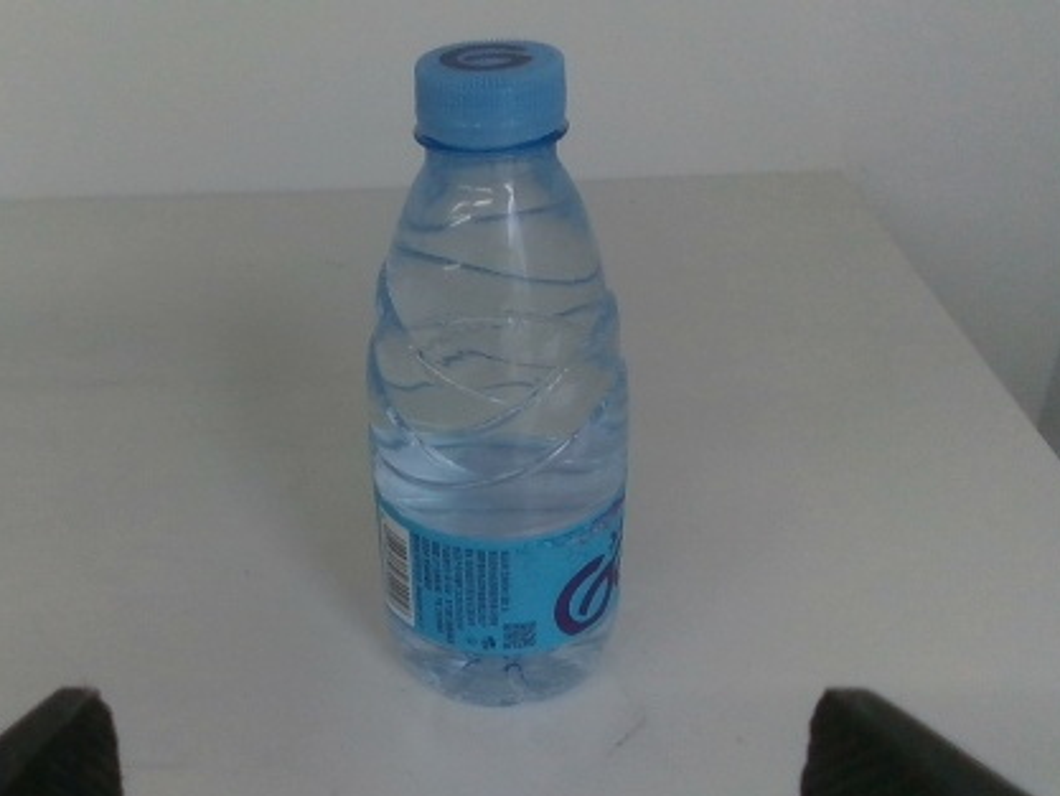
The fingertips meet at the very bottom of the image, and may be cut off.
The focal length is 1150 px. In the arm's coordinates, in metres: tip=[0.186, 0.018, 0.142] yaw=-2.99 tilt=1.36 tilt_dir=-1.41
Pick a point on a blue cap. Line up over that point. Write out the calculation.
Blue cap: pixel (489, 85)
Where the gripper would land: below the picture
Gap right in the picture ≈ 0.011 m
Gap up in the picture ≈ 0.145 m
Picture right, in the arm's axes = (cos(yaw), sin(yaw)) = (cos(-2.99), sin(-2.99)) = (-0.989, -0.151)
Picture up, in the arm's axes = (-sin(yaw), cos(yaw)) = (0.151, -0.989)
Move = gap right * picture right + gap up * picture up = 0.011 * (-0.989, -0.151) + 0.145 * (0.151, -0.989) = (0.011, -0.145) m
Target = tip + move = (0.186, 0.018) + (0.011, -0.145) = (0.197, -0.127) m
Distance to move = sqrt(0.011^2 + (-0.145)^2) = 0.145 m
Lined up to begin with (within 0.02 m)? 0.145 >= 0.02, so no
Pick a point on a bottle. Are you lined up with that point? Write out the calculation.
Bottle: pixel (494, 357)
Where the gripper would land: below the picture
Gap right in the picture ≈ 0.011 m
Gap up in the picture ≈ 0.140 m
Picture right, in the arm's axes = (cos(yaw), sin(yaw)) = (cos(-2.99), sin(-2.99)) = (-0.989, -0.151)
Picture up, in the arm's axes = (-sin(yaw), cos(yaw)) = (0.151, -0.989)
Move = gap right * picture right + gap up * picture up = 0.011 * (-0.989, -0.151) + 0.140 * (0.151, -0.989) = (0.010, -0.140) m
Target = tip + move = (0.186, 0.018) + (0.010, -0.140) = (0.196, -0.122) m
Distance to move = sqrt(0.010^2 + (-0.140)^2) = 0.140 m
Lined up (within 0.02 m)? 0.140 >= 0.02, so no
